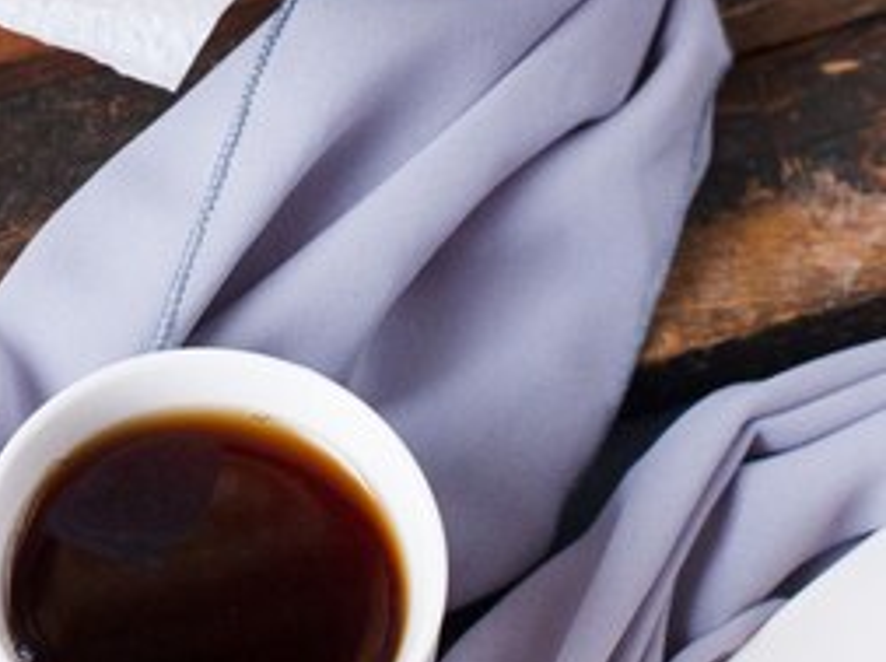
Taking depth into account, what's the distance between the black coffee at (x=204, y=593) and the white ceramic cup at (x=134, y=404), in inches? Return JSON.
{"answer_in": 1.3}

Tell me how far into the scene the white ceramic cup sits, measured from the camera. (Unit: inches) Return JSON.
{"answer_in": 29.3}

